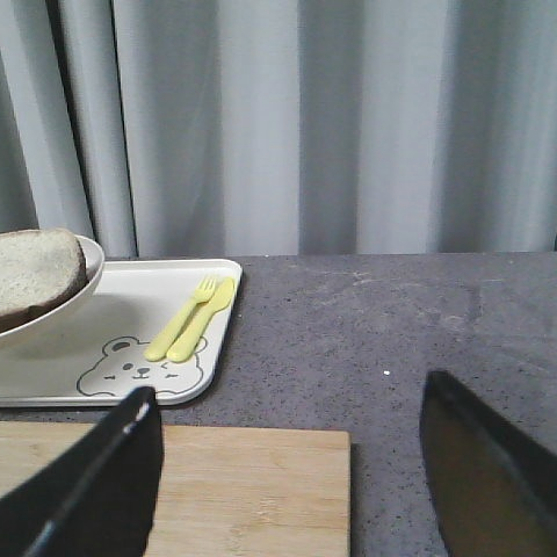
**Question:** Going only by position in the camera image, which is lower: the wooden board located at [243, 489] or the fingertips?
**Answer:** In the camera image, the wooden board located at [243, 489] appears lower than the fingertips.

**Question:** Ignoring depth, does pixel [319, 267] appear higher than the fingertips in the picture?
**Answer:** Yes.

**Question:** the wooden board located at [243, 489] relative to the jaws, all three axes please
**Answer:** The TCP reaches the wooden board located at [243, 489] after a tool-frame translation of 0.032 m to the left, 0.203 m down and 0.207 m forward.

